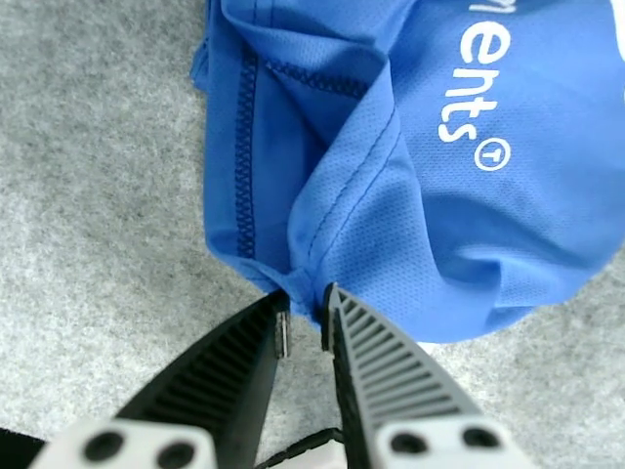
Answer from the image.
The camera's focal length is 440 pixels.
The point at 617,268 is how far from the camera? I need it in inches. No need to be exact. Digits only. 8
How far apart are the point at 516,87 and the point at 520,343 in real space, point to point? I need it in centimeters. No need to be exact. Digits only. 13
